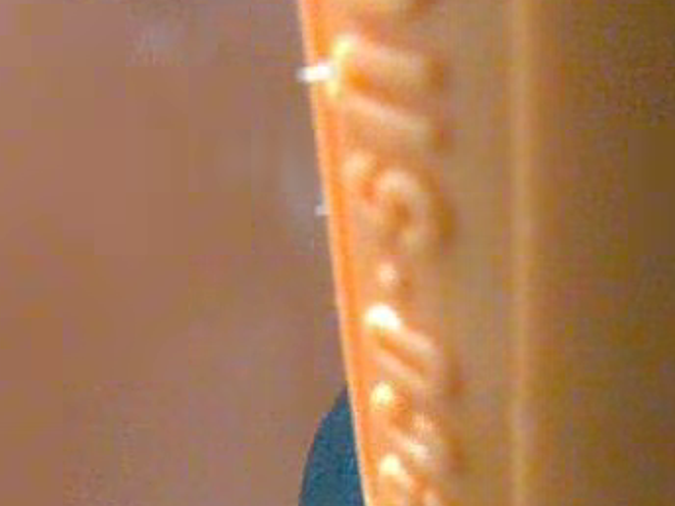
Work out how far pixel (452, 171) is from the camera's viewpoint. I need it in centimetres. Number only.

5.3

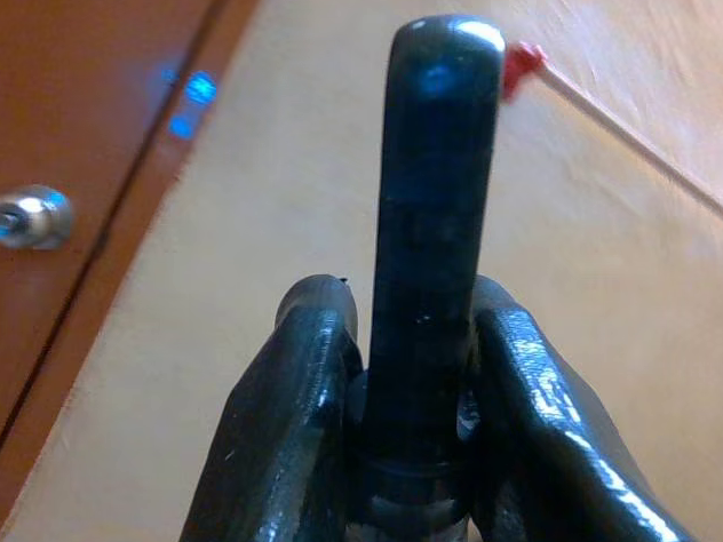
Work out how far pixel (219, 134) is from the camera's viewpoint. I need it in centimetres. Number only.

48.0

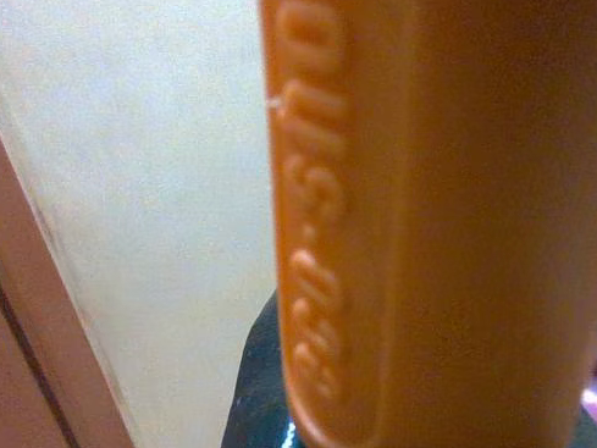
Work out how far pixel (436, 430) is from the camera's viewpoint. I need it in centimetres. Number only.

5.8

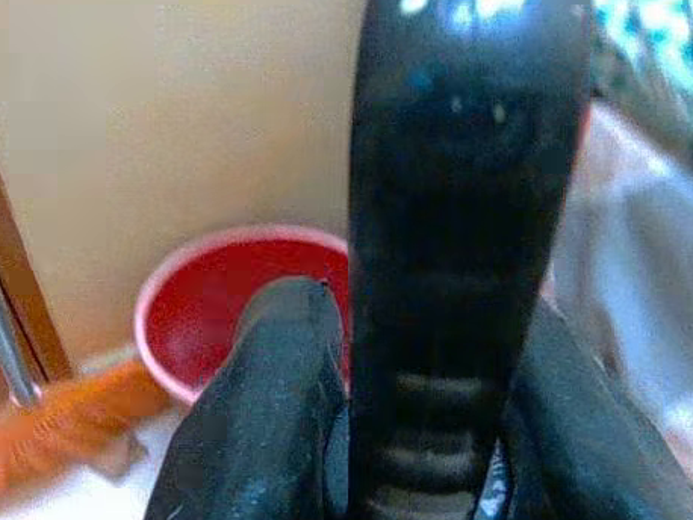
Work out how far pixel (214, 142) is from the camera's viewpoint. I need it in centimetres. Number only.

72.4

